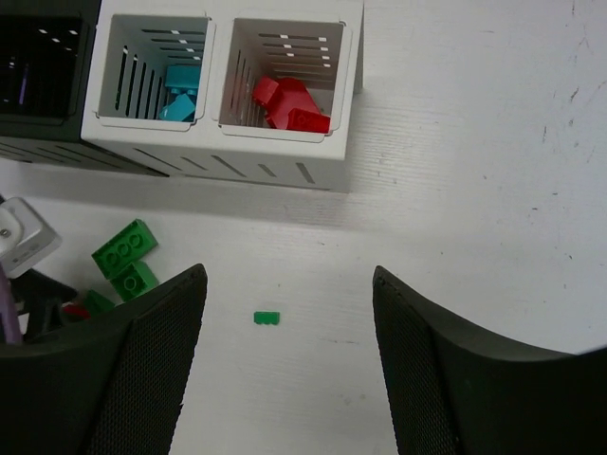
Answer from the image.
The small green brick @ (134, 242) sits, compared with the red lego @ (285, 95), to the left in the photo.
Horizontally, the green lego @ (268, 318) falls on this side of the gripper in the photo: left
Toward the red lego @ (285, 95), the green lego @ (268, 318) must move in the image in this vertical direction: up.
